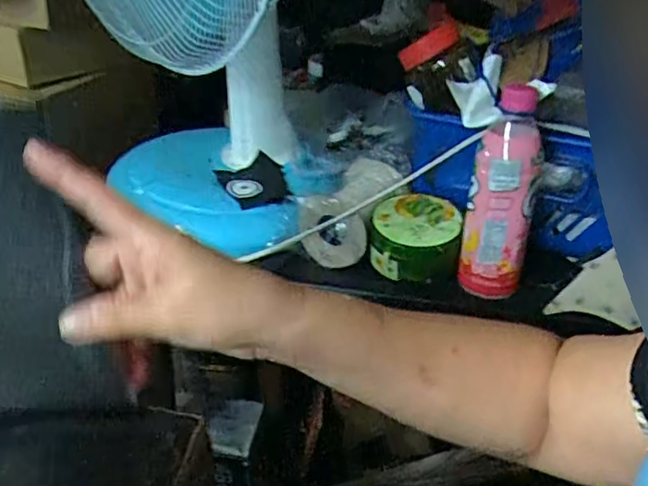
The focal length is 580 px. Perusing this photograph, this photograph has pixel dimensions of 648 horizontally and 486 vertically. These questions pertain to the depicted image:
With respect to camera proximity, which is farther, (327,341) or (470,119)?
(470,119)

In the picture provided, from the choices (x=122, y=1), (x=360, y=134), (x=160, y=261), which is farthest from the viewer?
(x=360, y=134)

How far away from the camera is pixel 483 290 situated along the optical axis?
0.59m

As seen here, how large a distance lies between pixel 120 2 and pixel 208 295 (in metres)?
0.39

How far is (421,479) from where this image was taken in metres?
0.88

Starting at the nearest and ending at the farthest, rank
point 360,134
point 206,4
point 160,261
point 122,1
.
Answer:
point 160,261
point 206,4
point 122,1
point 360,134

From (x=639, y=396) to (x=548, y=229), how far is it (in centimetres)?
35.6

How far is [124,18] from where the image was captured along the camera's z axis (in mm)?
578

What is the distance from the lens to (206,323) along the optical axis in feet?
0.95

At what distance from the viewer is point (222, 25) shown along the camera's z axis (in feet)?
1.62

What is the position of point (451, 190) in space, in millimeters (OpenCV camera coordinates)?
(147, -60, 667)

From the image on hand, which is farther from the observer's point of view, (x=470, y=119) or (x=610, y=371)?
(x=470, y=119)

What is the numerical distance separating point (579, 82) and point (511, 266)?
19.1cm

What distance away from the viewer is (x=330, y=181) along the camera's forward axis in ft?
2.28

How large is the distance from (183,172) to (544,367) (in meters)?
0.48

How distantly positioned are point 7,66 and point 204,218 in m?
0.37

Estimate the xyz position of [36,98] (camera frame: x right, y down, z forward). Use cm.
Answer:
(-39.8, -20.0, 80.4)

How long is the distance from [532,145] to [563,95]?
0.251 feet

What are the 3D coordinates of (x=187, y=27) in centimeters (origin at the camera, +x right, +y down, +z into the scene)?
(-12.2, -19.2, 51.7)

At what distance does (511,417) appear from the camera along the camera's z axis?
0.36 metres

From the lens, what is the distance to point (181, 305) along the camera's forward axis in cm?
28.9

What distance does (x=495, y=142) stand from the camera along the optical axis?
1.761ft

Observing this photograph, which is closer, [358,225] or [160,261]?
[160,261]
